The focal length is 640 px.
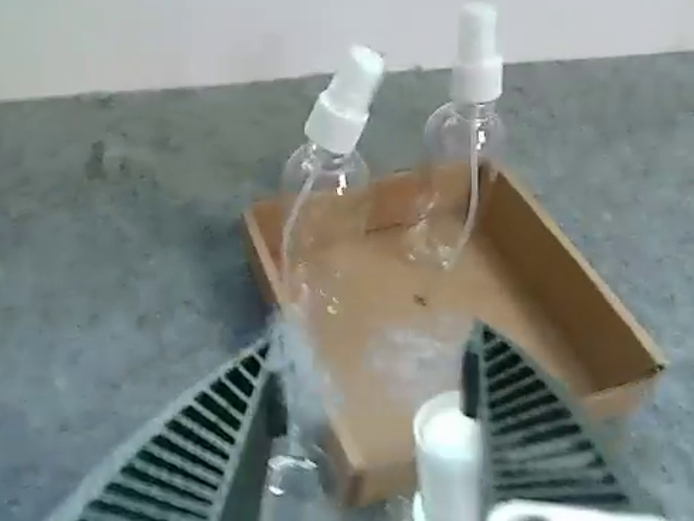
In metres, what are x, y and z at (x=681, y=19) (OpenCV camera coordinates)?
(0.270, -0.195, 0.528)

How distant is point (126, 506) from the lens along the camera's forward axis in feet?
0.28

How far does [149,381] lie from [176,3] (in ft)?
0.84

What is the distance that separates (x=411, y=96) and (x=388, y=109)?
2.3cm

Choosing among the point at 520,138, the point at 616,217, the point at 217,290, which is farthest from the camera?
the point at 520,138

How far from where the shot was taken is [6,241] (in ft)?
1.12

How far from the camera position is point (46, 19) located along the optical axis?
15.79 inches

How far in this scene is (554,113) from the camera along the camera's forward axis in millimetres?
455

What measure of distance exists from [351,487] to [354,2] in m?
0.33

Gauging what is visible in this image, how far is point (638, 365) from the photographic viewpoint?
11.52 inches

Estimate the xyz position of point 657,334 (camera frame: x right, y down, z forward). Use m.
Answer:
(0.161, 0.038, 0.340)

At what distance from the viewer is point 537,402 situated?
0.335 feet

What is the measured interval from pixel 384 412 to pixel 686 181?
263 mm

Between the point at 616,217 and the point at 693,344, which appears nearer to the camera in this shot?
the point at 693,344

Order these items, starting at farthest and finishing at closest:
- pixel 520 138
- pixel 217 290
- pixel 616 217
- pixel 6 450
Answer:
pixel 520 138 → pixel 616 217 → pixel 217 290 → pixel 6 450

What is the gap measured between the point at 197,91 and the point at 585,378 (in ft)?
1.00

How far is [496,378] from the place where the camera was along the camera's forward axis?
10.9cm

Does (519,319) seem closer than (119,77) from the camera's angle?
Yes

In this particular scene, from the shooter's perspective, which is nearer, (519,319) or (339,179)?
(339,179)

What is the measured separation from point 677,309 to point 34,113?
15.83 inches

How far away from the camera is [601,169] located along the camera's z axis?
420mm

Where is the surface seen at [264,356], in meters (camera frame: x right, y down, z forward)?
(-0.016, 0.019, 0.124)

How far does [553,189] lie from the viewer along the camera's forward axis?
1.328 feet
